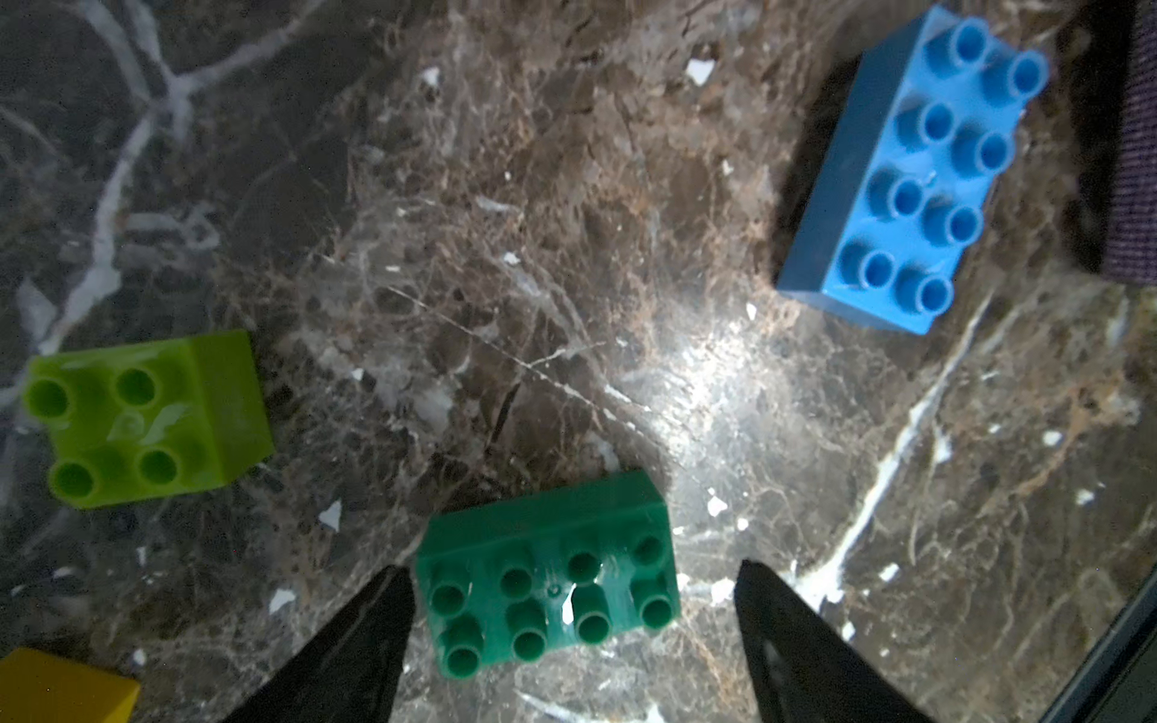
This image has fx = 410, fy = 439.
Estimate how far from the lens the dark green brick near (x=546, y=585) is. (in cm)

10.1 centimeters.

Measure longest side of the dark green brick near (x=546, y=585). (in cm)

6.2 centimeters.

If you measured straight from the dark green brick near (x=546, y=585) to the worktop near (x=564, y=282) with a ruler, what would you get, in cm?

7.3 centimeters.

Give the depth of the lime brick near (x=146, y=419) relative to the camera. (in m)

0.085 meters.

